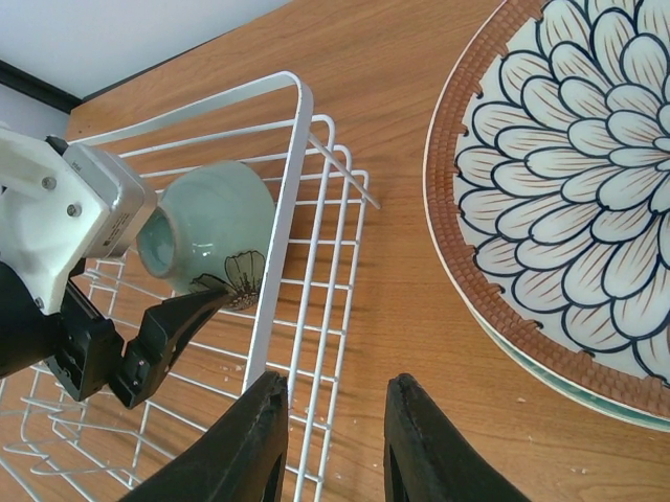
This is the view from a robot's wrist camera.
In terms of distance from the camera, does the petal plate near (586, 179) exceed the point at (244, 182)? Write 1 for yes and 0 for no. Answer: 0
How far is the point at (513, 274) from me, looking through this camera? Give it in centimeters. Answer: 18.3
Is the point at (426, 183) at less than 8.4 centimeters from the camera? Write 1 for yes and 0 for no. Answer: 0
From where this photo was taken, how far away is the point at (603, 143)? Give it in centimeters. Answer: 18.2
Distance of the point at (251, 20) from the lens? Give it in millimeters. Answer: 475
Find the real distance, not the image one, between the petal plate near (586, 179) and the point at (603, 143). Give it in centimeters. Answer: 1.7
